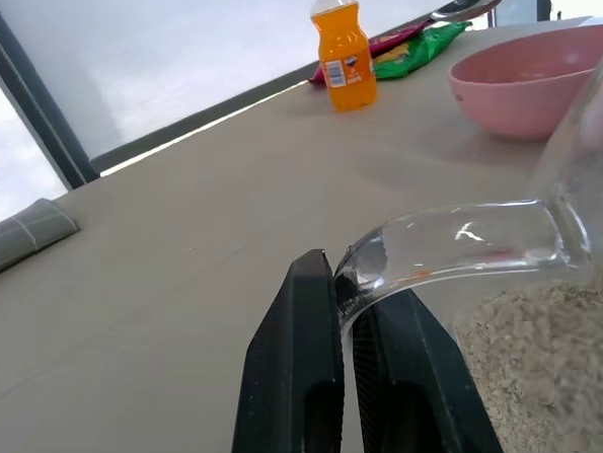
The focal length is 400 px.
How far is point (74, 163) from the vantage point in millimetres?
687

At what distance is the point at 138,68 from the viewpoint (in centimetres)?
70.4

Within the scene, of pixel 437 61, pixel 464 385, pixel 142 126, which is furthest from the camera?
pixel 142 126

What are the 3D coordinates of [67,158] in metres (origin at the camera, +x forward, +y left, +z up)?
(0.685, 0.407, 0.118)

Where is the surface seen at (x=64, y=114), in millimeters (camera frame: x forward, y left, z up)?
(670, 404, 192)

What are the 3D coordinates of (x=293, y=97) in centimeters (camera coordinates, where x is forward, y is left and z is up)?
(64.1, 1.3, 20.6)

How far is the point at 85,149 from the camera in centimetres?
69.8

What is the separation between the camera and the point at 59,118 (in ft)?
2.174

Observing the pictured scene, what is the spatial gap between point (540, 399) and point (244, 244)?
21.0cm

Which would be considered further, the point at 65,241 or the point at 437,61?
the point at 437,61

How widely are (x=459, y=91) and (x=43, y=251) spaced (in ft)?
1.361

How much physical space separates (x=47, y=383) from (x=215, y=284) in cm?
10.9

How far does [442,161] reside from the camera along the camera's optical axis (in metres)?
0.309

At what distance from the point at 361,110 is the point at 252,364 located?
45.9cm

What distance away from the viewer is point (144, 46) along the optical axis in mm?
699

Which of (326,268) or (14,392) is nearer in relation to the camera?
(326,268)

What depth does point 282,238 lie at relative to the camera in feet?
0.925

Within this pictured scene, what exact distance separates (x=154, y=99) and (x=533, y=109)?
0.649m

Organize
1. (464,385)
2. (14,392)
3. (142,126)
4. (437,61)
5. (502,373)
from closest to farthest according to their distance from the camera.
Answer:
1. (464,385)
2. (502,373)
3. (14,392)
4. (437,61)
5. (142,126)

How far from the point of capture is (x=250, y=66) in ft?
2.621

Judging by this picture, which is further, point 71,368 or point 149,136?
point 149,136

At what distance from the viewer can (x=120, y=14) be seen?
0.668 meters

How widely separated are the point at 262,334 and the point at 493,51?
376 mm
